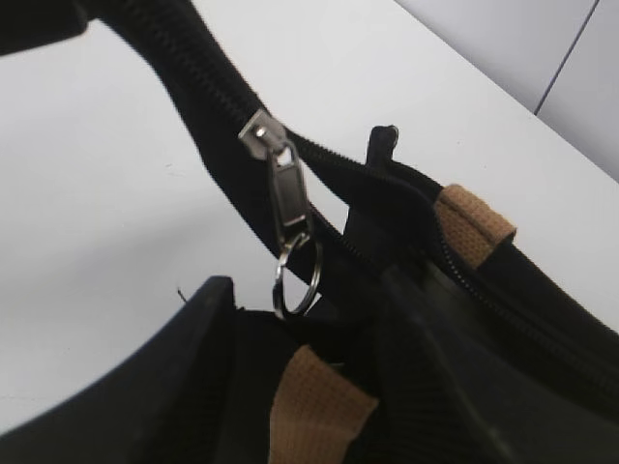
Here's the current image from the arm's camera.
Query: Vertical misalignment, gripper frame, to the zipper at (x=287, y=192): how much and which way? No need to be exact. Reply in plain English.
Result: About 3 cm up.
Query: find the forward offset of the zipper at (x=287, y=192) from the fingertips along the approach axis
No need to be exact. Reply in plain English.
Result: I'd say 1 cm.
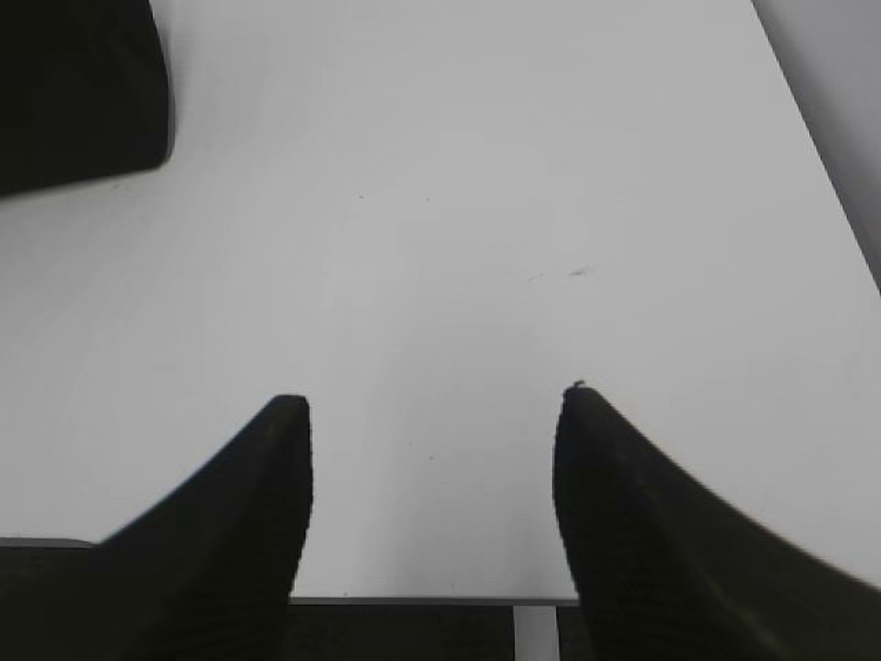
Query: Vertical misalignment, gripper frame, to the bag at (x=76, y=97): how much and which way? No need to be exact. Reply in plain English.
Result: About 2 cm up.
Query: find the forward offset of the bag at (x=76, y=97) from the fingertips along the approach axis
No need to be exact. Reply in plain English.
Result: I'd say 30 cm.
